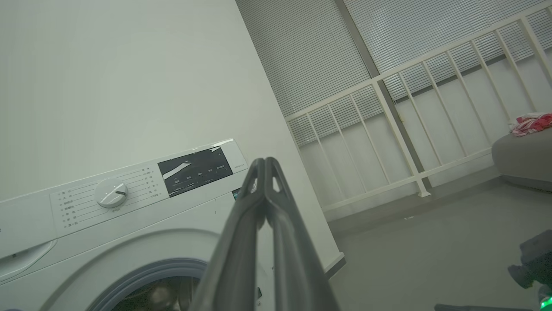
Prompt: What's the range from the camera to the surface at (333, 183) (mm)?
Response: 2019 mm.

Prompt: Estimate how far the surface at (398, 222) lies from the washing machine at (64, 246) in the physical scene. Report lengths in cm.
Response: 180.6 cm.

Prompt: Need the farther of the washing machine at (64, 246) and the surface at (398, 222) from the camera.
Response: The surface at (398, 222).

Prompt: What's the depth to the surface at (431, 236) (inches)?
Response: 47.9 in.

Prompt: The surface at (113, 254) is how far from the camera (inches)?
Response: 15.3 in.

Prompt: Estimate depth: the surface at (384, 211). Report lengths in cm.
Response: 183.5 cm.

